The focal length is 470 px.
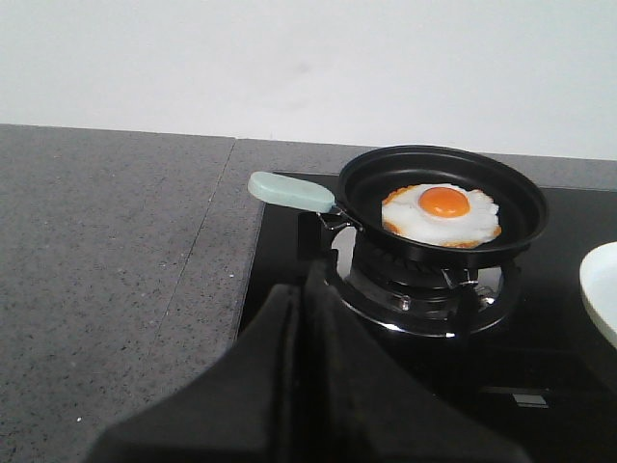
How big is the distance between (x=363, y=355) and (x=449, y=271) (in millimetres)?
273

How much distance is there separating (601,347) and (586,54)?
38.9 cm

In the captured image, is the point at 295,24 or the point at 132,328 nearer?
the point at 132,328

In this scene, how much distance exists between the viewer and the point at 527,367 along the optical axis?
13.69 inches

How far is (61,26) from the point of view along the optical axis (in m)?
0.589

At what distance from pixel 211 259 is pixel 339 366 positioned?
0.372 m

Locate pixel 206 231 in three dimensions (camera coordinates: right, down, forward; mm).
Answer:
(-103, 22, 475)

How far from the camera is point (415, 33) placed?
58.0 cm

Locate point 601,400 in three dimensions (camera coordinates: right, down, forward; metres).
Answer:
(0.201, 0.131, 0.327)

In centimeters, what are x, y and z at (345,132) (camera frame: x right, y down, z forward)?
(5.1, -10.8, 65.9)

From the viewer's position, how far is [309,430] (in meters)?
0.087

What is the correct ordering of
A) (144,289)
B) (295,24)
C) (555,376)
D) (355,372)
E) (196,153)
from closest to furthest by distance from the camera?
1. (355,372)
2. (555,376)
3. (144,289)
4. (295,24)
5. (196,153)

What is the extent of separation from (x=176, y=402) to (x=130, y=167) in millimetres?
557

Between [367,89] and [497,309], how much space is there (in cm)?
34.4

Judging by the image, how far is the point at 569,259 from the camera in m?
0.463

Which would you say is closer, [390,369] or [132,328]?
[390,369]

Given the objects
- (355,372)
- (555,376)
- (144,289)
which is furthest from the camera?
(144,289)

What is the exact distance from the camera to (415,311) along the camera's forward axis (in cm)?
37.5

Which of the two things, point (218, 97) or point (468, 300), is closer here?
point (468, 300)

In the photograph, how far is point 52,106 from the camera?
65.1cm

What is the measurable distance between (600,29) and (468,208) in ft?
1.184

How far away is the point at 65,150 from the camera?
60.7 cm

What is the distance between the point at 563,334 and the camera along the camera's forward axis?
37.9 centimetres
